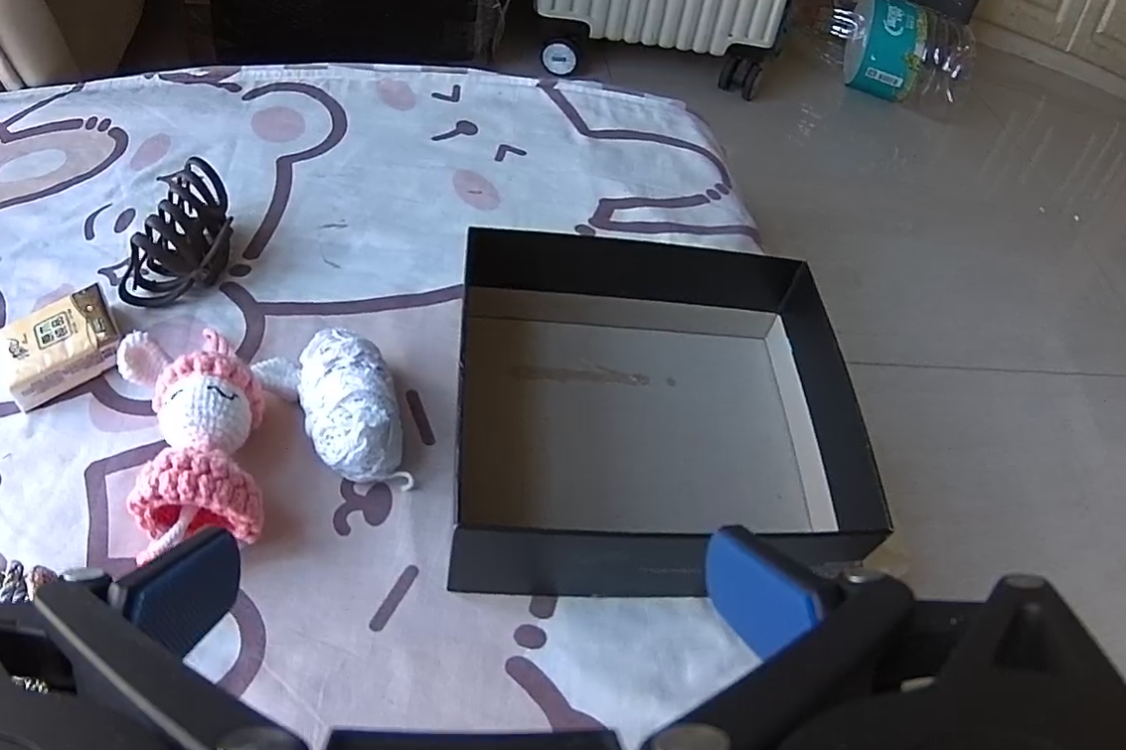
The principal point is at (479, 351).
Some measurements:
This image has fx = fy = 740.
> What are the coordinates, in inches, of the white yarn ball in a camera-centered frame with axes x right, y down, z forward?
-2.4, 1.0, 13.8
> What is the position of the yellow tissue pack in inches, measured from the camera along the axes x right, y down, z forward?
-9.5, -0.1, 14.7
> Please state where the pink crocheted bunny doll is relative to the camera as three numbers (x, y, z) in inches, using axes x right, y down, z forward.
-5.1, 1.8, 13.0
